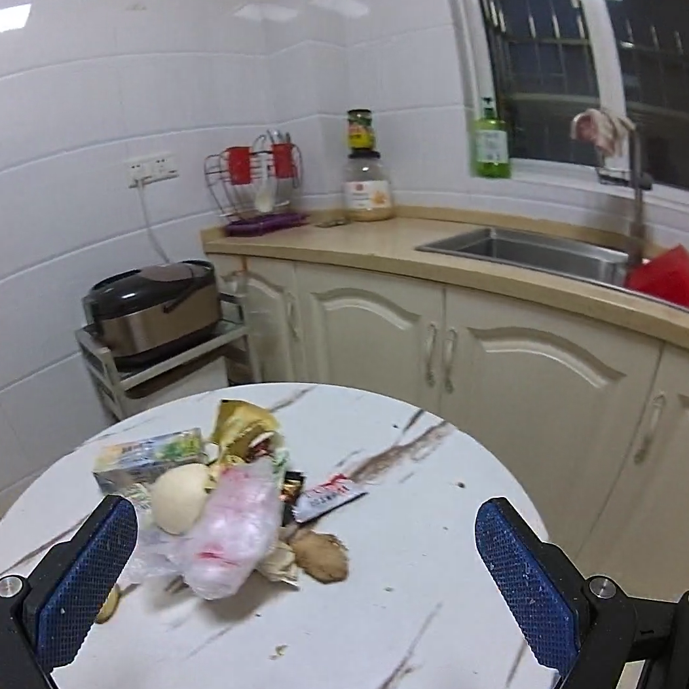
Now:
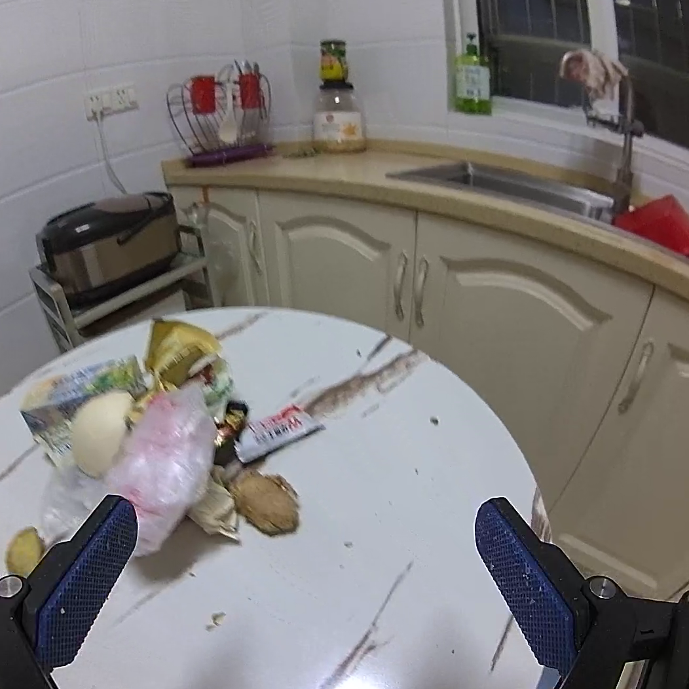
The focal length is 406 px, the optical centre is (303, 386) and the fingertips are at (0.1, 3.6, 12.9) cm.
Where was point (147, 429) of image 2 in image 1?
[223, 497]
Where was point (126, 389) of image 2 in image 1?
[195, 458]
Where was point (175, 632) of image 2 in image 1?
[242, 661]
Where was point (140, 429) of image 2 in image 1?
[217, 496]
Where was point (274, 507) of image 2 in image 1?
[327, 559]
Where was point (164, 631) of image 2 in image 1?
[232, 661]
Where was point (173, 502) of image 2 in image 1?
[250, 555]
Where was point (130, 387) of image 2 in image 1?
[197, 456]
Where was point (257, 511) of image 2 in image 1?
[314, 563]
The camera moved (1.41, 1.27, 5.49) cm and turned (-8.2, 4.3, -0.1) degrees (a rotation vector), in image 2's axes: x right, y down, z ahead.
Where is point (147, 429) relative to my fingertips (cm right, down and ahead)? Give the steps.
Same point in image 1: (223, 497)
Lens distortion: too large to triangulate
Depth by eye ~ 22.0 cm
Right of the camera ~ -9.0 cm
Down from the camera ~ 2.5 cm
Offset = (right, down, depth) - fingertips = (-9.0, 2.5, 22.0) - (0.1, 3.6, 12.9) = (-9.1, -1.1, 9.1) cm
Between the fingers? no
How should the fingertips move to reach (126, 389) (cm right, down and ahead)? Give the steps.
Same point in image 1: (195, 458)
Lens distortion: too large to triangulate
Depth by eye ~ 31.3 cm
Right of the camera ~ -14.6 cm
Down from the camera ~ 0.2 cm
Offset = (right, down, depth) - fingertips = (-14.6, 0.2, 31.3) - (0.1, 3.6, 12.9) = (-14.7, -3.4, 18.4) cm
Between the fingers? no
